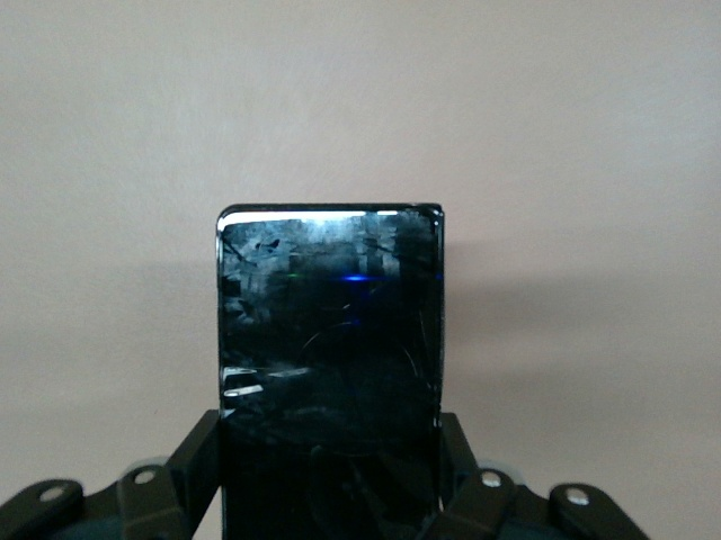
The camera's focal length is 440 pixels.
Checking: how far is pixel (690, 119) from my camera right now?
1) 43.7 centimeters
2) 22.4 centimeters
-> 2
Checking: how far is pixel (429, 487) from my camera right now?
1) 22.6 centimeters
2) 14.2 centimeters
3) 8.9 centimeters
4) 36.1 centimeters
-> 2
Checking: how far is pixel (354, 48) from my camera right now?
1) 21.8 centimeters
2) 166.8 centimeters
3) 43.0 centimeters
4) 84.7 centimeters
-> 1
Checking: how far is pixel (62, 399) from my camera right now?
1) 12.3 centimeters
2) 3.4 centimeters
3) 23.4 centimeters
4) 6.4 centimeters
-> 3
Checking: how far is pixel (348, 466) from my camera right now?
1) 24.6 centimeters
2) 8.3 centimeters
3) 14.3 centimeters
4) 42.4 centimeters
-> 3
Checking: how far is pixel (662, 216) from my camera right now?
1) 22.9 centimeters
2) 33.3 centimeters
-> 1
